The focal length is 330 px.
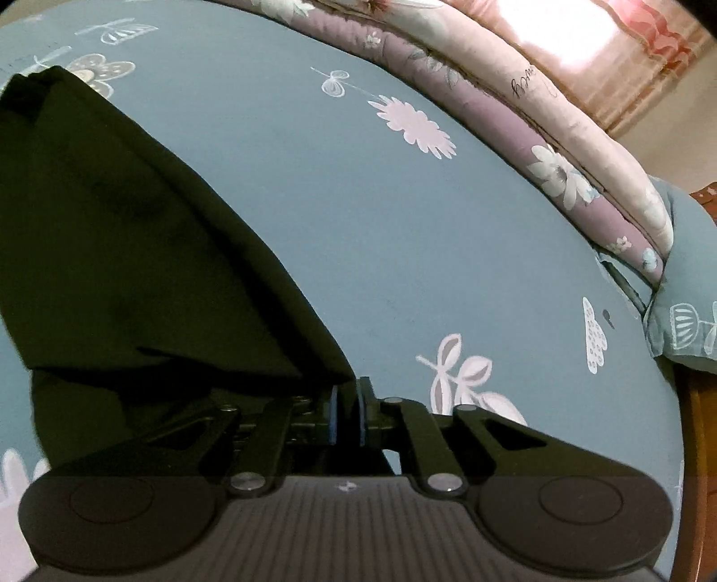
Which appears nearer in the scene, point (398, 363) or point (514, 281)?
point (398, 363)

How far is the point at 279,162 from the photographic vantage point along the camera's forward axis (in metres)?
0.267

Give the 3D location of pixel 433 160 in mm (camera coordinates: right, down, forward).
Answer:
(107, -191, 394)

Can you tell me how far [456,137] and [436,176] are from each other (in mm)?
186

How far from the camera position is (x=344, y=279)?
233 millimetres

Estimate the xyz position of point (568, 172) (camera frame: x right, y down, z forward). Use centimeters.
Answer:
(43.3, -26.8, 51.8)

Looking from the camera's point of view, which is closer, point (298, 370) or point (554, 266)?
point (298, 370)

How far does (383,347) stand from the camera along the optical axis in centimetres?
21.8

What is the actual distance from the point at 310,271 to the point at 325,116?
0.760ft

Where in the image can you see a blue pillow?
(686, 291)

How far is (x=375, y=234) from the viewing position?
0.270 metres

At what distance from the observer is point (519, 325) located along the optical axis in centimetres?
29.9

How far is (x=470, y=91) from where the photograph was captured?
50.6cm

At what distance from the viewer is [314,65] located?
0.427m

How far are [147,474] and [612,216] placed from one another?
2.596 ft

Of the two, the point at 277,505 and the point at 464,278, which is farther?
the point at 464,278

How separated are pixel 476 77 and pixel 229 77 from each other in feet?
1.493

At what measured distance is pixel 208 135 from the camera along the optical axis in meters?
0.249

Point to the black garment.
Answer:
[135,246]
